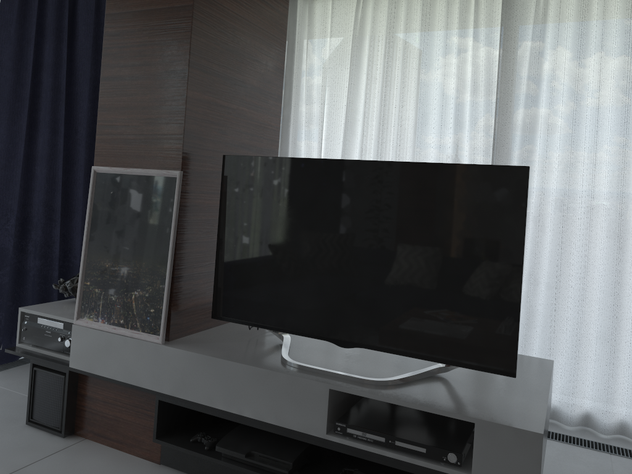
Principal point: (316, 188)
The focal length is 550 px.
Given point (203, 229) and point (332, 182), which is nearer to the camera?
point (332, 182)

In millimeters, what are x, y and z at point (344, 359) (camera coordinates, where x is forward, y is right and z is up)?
(2159, 114, -678)

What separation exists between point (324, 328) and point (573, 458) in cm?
145

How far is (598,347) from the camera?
9.49 ft

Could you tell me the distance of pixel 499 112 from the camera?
3.13 metres

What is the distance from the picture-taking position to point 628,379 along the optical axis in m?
2.83

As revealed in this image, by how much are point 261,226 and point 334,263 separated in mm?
355

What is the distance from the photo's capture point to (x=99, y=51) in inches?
154

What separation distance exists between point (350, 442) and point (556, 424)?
1.69m

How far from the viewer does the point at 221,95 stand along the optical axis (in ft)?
8.07

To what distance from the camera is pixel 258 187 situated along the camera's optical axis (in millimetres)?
2256

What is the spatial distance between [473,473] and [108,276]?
5.29 ft

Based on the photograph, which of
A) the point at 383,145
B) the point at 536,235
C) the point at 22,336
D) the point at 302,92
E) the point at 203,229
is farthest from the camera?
the point at 302,92

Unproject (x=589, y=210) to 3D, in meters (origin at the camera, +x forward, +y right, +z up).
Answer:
(2.90, 1.46, -0.12)

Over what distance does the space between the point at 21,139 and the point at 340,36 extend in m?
2.12

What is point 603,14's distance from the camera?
2912 mm

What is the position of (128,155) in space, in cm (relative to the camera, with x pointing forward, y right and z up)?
(237, -82, 14)

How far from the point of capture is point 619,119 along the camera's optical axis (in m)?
2.85

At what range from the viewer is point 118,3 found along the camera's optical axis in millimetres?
2435

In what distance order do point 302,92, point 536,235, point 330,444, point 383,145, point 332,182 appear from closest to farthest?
point 330,444 < point 332,182 < point 536,235 < point 383,145 < point 302,92

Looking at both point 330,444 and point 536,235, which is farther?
point 536,235

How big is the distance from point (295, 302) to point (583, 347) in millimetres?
1715

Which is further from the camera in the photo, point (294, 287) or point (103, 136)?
point (103, 136)
